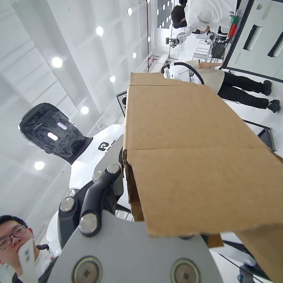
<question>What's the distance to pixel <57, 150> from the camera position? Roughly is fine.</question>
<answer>about 46 centimeters</answer>
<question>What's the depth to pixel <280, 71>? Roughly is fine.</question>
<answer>about 64 centimeters</answer>
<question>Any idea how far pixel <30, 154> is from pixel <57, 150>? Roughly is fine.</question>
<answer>about 451 centimeters</answer>
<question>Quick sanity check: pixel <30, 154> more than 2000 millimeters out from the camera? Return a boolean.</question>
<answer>true</answer>
